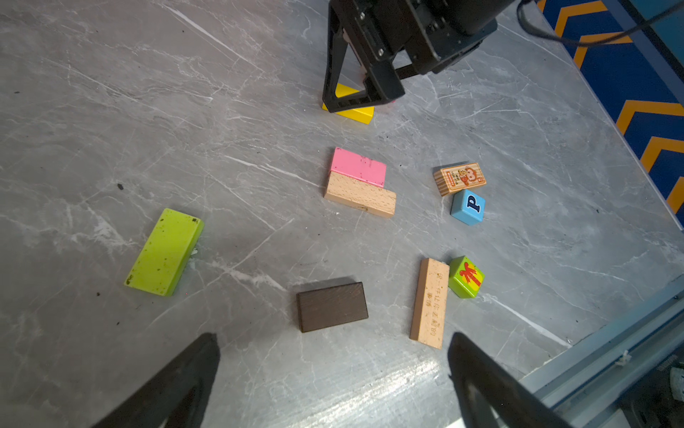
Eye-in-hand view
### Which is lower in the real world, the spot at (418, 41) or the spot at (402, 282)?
spot at (402, 282)

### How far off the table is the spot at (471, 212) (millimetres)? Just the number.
19

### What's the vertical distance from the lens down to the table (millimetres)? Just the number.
230

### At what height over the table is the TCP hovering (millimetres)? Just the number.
127

